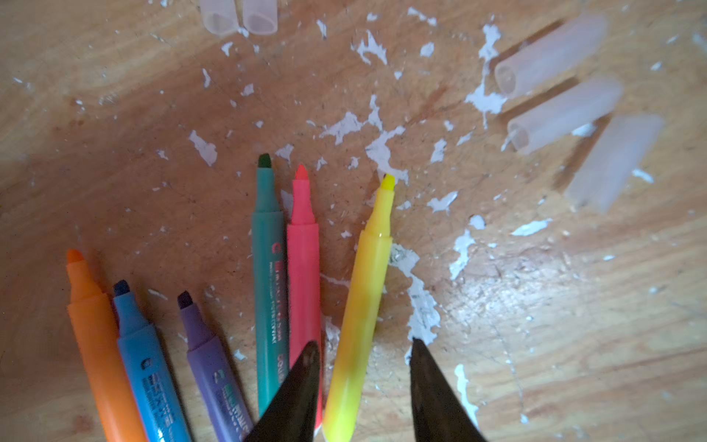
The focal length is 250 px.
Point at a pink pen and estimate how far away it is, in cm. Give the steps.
Location: (304, 267)
Endpoints: (288, 297), (320, 296)
Size in the image = sqrt((320 - 288)^2 + (297 - 296)^2) = 32 px
True size ≈ 1.5 cm
Distance = focal length * true size / size in the image = 250 * 1.5 / 32 = 11.7 cm
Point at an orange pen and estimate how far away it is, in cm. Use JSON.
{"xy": [96, 343], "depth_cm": 13.2}
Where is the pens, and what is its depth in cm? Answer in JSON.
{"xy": [267, 291], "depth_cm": 11.8}
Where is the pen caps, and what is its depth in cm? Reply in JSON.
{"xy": [565, 113], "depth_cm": 10.2}
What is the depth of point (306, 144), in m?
0.12
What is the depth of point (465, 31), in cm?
11.3
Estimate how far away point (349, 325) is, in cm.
11.5
